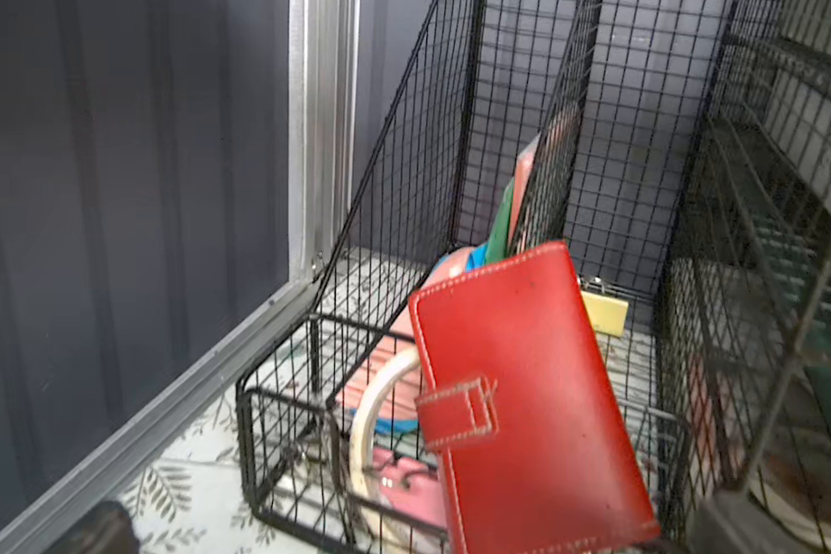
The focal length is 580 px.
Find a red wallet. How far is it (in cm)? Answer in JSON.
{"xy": [517, 408], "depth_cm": 22.1}
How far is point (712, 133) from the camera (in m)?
0.435
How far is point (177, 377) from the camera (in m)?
0.424
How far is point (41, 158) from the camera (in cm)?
28.9
